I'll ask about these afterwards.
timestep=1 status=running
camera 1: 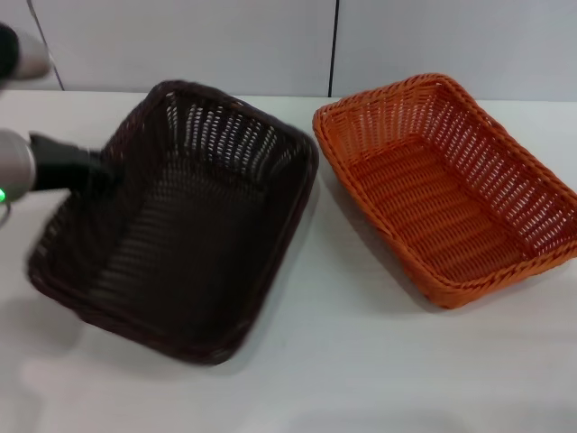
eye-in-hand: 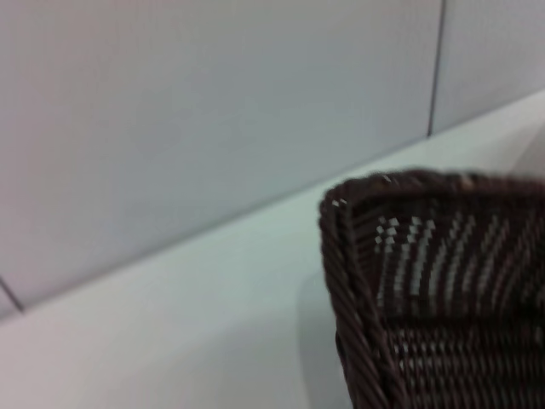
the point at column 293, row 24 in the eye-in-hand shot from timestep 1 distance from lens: 0.406 metres
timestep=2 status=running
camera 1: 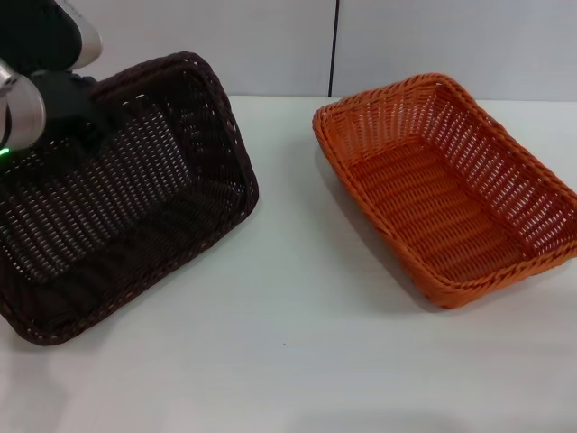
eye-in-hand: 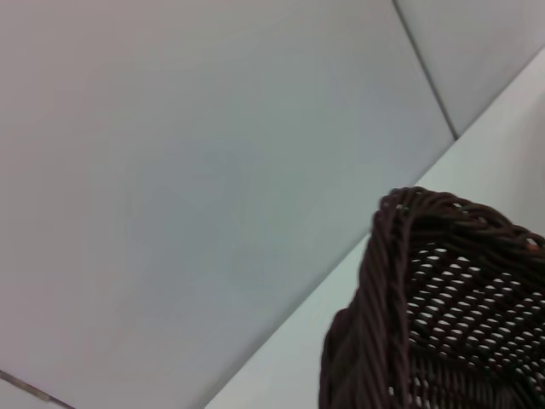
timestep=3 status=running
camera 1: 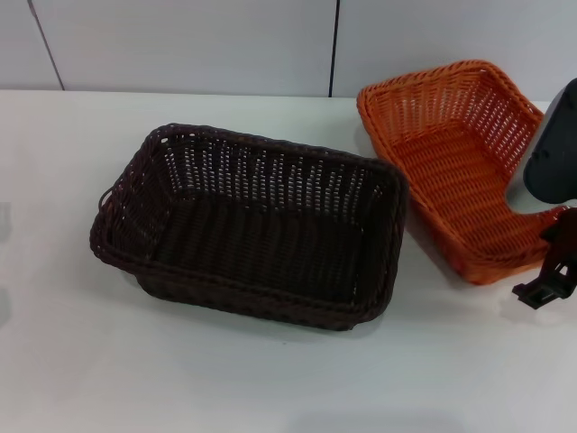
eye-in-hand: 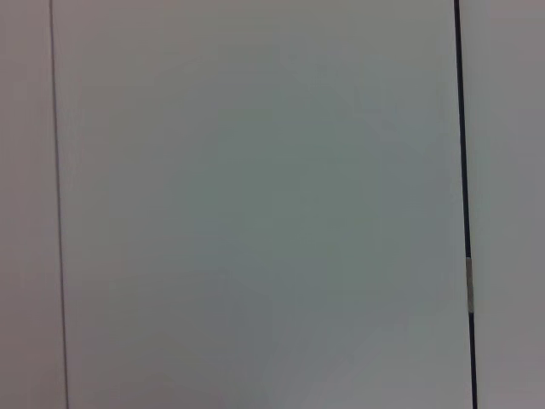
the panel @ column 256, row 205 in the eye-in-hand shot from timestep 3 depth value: 0.475 metres
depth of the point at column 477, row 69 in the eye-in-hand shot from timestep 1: 0.533 metres
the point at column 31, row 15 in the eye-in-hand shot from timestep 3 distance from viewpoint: 0.548 metres
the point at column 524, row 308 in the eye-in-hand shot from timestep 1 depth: 0.402 metres
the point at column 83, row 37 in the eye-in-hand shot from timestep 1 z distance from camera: 0.338 metres
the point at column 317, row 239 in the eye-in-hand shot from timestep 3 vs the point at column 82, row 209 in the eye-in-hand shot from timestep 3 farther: the point at column 82, row 209 in the eye-in-hand shot from timestep 3
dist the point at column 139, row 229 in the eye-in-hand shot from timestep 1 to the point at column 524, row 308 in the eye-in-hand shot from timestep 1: 0.318 metres
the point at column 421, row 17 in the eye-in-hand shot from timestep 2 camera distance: 0.479 metres
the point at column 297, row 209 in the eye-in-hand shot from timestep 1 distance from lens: 0.494 metres
